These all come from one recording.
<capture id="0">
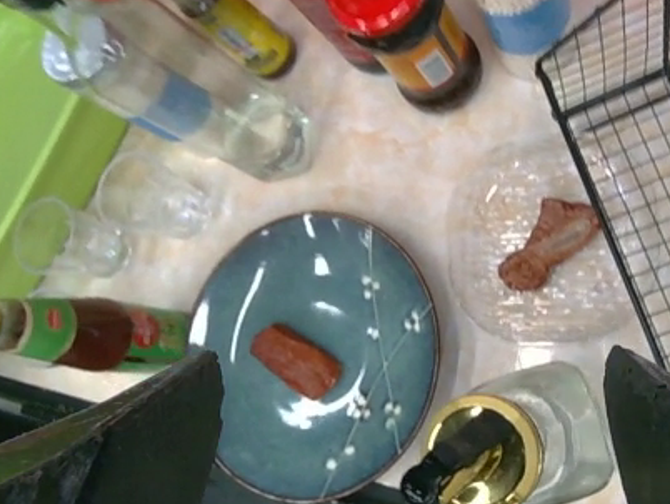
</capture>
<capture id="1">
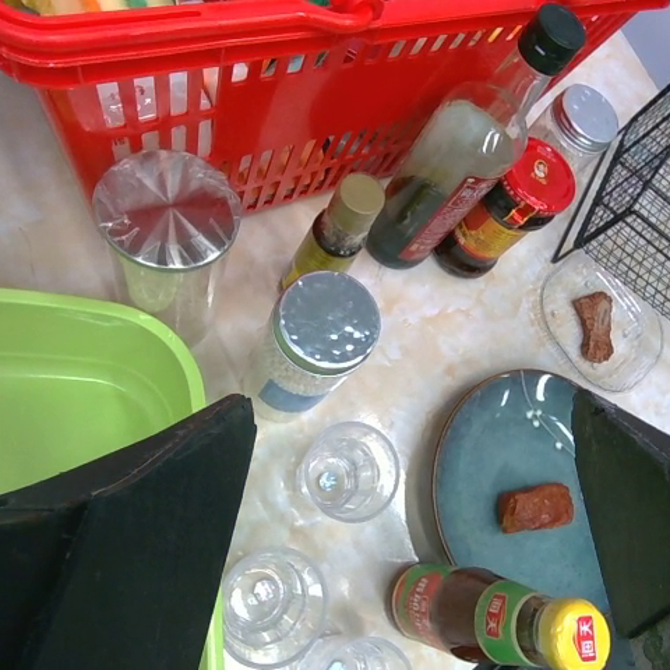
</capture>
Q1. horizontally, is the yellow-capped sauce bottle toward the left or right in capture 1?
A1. Right.

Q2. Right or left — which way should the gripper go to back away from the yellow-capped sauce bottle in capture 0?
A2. Right.

